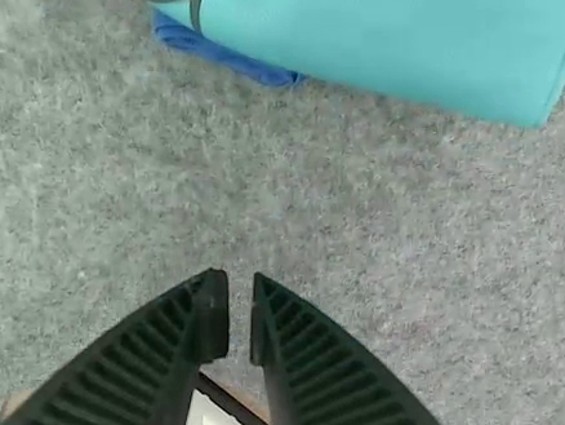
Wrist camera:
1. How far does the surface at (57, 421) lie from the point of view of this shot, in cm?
Roughly 8.5 centimeters from the viewpoint.
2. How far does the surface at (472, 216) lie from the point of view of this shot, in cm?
Roughly 24.0 centimeters from the viewpoint.
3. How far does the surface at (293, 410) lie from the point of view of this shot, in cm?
Roughly 9.4 centimeters from the viewpoint.
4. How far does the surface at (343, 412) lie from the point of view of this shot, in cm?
Roughly 9.3 centimeters from the viewpoint.
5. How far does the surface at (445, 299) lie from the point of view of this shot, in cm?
Roughly 25.0 centimeters from the viewpoint.
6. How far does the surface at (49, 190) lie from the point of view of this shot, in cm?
Roughly 22.3 centimeters from the viewpoint.
